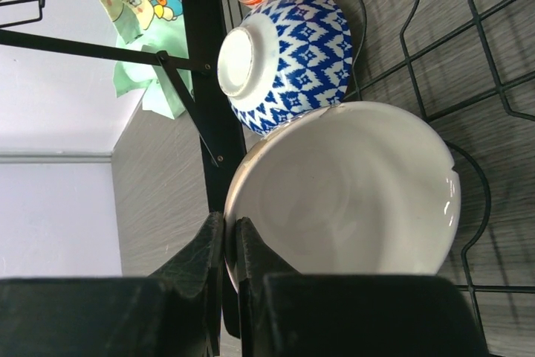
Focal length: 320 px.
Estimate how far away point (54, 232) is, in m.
0.960
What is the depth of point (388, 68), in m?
0.218
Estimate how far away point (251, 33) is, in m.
0.217
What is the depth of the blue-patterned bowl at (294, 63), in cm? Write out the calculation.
Actual size ≈ 9.8 cm
Opposite edges: (221, 87), (350, 31)
Apparent size = √((350 − 221)² + (87 − 31)²) = 141 px
Depth = focal length × actual size / apparent size = 320 × 9.8 / 141 = 22.2 cm
